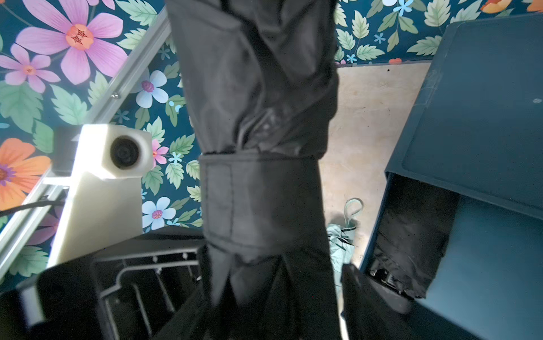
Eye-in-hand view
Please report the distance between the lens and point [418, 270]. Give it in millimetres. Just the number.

195

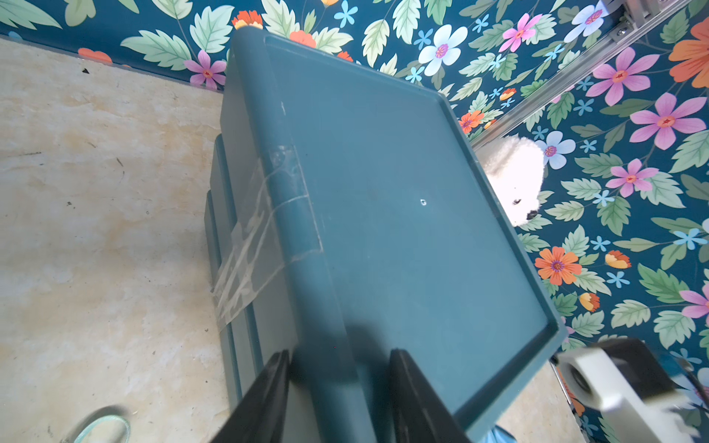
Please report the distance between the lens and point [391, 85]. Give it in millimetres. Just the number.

198

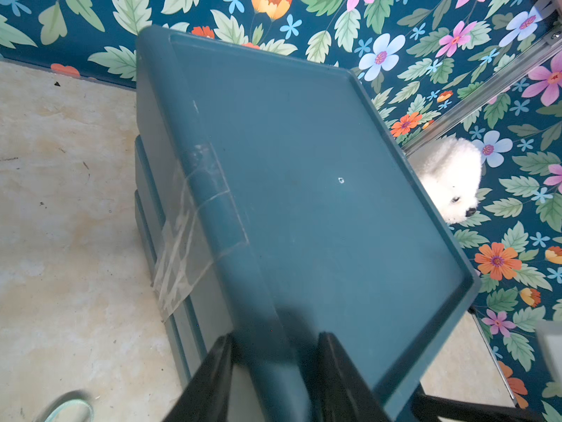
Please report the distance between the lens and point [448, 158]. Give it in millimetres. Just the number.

349

